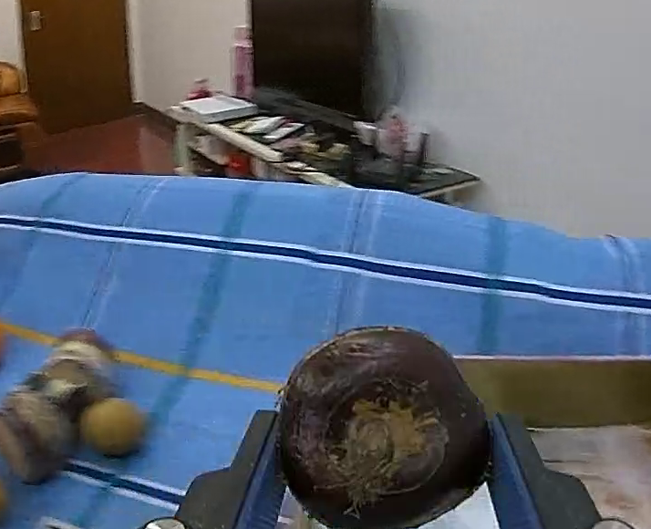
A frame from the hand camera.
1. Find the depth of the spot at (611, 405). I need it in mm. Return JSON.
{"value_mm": 233}
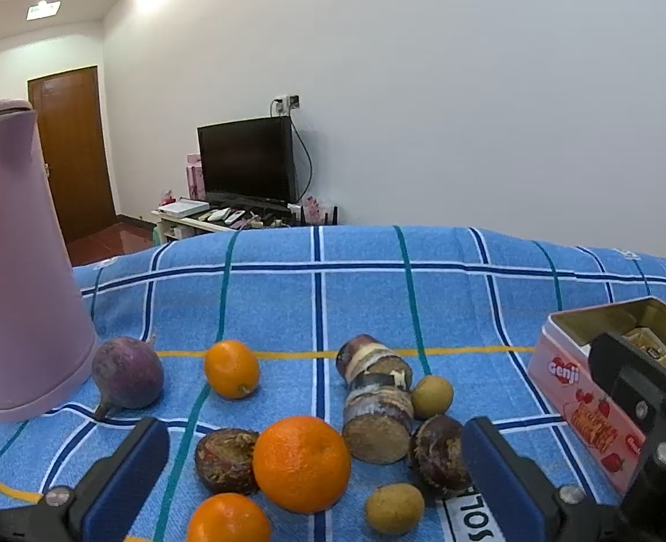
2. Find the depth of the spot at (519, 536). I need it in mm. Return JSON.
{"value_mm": 57}
